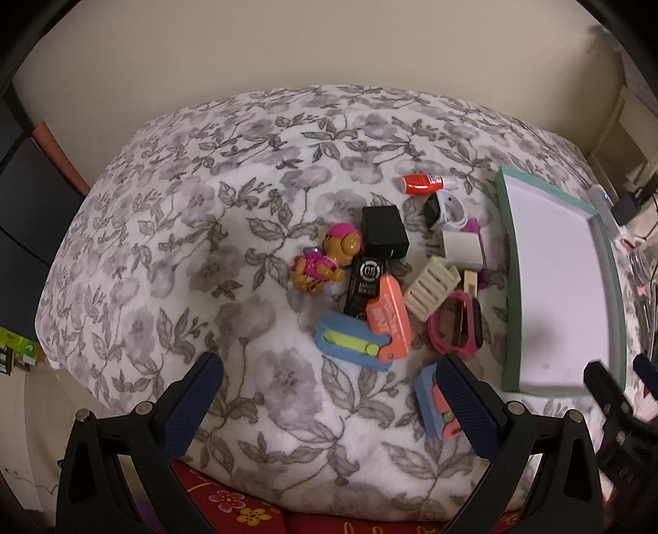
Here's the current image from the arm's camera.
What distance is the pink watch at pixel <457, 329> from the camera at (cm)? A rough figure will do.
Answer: 22 centimetres
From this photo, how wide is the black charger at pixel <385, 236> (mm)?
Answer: 43 millimetres
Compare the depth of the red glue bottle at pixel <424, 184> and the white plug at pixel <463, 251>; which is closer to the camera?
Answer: the white plug
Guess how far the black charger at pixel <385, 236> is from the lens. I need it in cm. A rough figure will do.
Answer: 23 centimetres
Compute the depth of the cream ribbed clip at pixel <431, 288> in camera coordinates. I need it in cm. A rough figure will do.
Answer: 20 centimetres
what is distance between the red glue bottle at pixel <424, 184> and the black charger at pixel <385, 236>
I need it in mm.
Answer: 102 millimetres
